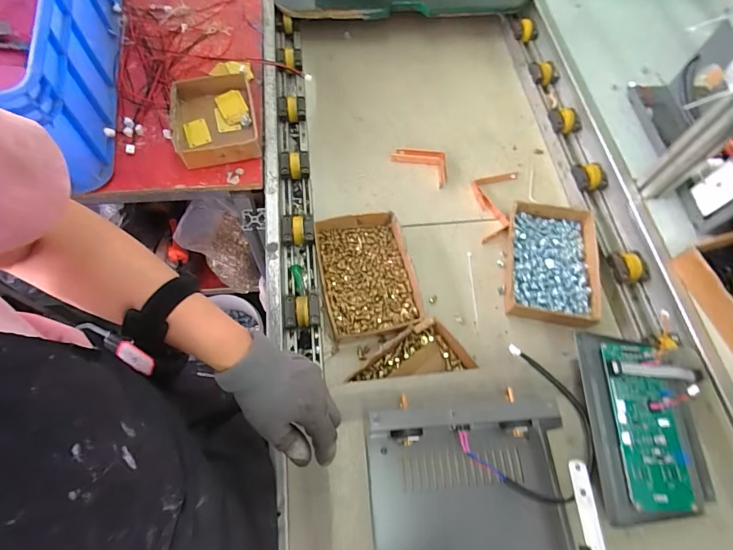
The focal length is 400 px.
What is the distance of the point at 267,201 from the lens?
2.240 ft

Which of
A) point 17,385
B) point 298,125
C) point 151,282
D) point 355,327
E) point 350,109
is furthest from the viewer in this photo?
point 350,109

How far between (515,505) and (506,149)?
67.6 centimetres

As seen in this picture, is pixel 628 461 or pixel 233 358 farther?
pixel 628 461

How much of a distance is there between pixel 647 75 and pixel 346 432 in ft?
3.09

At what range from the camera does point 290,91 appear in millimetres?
885

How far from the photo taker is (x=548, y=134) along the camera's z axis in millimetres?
870

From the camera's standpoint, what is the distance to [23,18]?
0.85 m

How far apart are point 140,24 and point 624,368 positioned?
42.70 inches

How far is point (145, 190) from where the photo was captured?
2.276 feet

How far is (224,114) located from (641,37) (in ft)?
3.32

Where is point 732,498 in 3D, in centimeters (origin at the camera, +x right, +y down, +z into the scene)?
(47.4, 29.0, 52.2)

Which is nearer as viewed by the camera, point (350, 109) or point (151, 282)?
point (151, 282)

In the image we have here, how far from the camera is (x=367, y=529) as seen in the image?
1.558 feet

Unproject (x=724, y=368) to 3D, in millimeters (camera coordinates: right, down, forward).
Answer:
(520, 135, 586)

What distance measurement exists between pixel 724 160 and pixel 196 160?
86.5 cm

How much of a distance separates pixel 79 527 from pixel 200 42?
947 mm

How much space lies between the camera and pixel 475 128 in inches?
35.13

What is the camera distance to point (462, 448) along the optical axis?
0.50m

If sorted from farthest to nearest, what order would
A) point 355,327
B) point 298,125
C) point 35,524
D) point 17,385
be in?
point 298,125 > point 355,327 > point 17,385 > point 35,524

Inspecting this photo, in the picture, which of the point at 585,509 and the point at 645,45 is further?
the point at 645,45

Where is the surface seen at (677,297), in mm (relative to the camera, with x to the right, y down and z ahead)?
(517, 38, 672)

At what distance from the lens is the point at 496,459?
515mm
